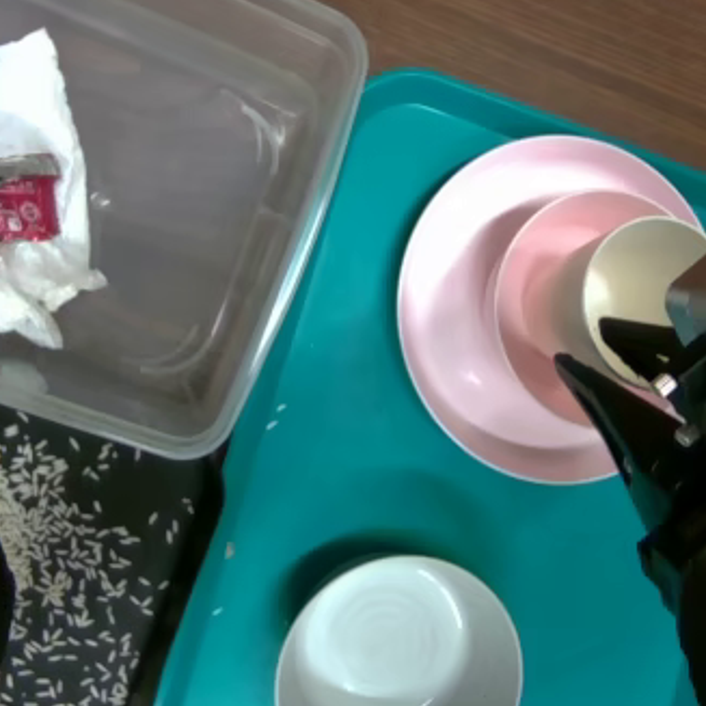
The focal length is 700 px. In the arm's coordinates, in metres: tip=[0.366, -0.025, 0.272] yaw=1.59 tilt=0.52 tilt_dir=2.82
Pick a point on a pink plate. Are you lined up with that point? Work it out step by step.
Pink plate: pixel (504, 426)
Going straight down, the gripper lands at: (249, 407)
Error right in the image: about 0.136 m
Error up in the image: about -0.010 m
Image right, in the arm's axes = (cos(yaw), sin(yaw)) = (cos(1.59), sin(1.59)) = (-0.019, 1.000)
Image up, in the arm's axes = (-sin(yaw), cos(yaw)) = (-1.000, -0.019)
Move = error right * image right + error up * image up = 0.136 * (-0.019, 1.000) + (-0.010) * (-1.000, -0.019) = (0.007, 0.136) m
Goal = tip + move = (0.366, -0.025) + (0.007, 0.136) = (0.373, 0.111) m
Distance to move = sqrt(0.007^2 + 0.136^2) = 0.136 m
Lined up (within 0.02 m)? 0.136 >= 0.02, so no
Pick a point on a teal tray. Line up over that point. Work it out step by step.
Teal tray: pixel (355, 486)
Going straight down, the gripper lands at: (249, 407)
Error right in the image: about 0.057 m
Error up in the image: about -0.043 m
Image right, in the arm's axes = (cos(yaw), sin(yaw)) = (cos(1.59), sin(1.59)) = (-0.019, 1.000)
Image up, in the arm's axes = (-sin(yaw), cos(yaw)) = (-1.000, -0.019)
Move = error right * image right + error up * image up = 0.057 * (-0.019, 1.000) + (-0.043) * (-1.000, -0.019) = (0.042, 0.058) m
Goal = tip + move = (0.366, -0.025) + (0.042, 0.058) = (0.408, 0.033) m
Distance to move = sqrt(0.042^2 + 0.058^2) = 0.072 m
Lined up before the move (within 0.02 m)? 0.072 >= 0.02, so no
